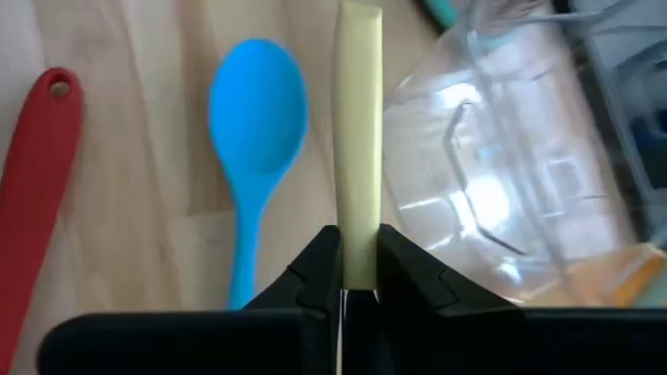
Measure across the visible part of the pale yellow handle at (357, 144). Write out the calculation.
True size ≈ 1.3 cm
Endpoints: (334, 144), (380, 144)
Size in the image = 380 - 334 = 46 px
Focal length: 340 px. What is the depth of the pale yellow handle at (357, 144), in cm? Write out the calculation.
Distance = focal length × true size / size in the image = 340 × 1.3 / 46 = 9.6 cm
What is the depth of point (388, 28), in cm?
27.9
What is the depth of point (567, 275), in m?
0.300
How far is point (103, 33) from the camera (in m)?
0.189
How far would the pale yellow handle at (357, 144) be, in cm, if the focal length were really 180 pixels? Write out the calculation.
Distance = focal length × true size / size in the image = 180 × 1.3 / 46 = 5.1 cm
